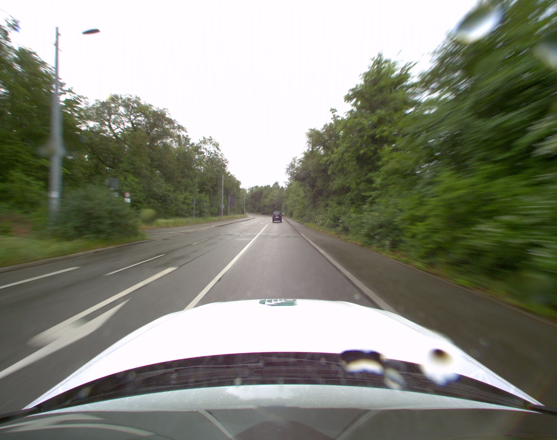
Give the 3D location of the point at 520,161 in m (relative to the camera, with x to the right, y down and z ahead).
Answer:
(5.09, -1.23, 4.91)

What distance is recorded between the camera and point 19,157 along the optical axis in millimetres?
16654

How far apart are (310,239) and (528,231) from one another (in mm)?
9386

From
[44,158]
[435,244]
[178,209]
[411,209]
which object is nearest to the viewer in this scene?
[435,244]

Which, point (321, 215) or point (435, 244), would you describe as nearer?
point (435, 244)

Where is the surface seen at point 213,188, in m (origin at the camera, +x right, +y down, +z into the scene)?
(-14.00, -6.72, 48.79)

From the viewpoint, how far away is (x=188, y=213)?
3033 centimetres

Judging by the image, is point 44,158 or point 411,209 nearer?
point 411,209

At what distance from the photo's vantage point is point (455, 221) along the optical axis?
208 inches

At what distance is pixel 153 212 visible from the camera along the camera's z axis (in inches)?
985

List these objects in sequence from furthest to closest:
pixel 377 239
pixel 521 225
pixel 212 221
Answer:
pixel 212 221 → pixel 377 239 → pixel 521 225

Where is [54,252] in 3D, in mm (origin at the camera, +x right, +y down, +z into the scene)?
(-7768, 1090, 7916)

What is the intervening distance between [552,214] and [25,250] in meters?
12.6

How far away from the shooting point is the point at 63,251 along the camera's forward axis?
8.09 metres

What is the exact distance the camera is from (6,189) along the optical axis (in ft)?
47.3

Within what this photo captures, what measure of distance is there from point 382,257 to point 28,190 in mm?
21495

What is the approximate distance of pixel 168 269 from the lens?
6.53 m

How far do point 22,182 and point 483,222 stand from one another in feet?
83.3

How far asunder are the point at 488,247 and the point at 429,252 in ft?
9.63

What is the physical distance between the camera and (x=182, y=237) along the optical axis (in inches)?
609

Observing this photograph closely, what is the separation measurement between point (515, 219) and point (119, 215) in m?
13.8

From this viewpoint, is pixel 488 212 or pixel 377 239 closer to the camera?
pixel 488 212

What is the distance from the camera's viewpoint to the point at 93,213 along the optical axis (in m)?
9.92
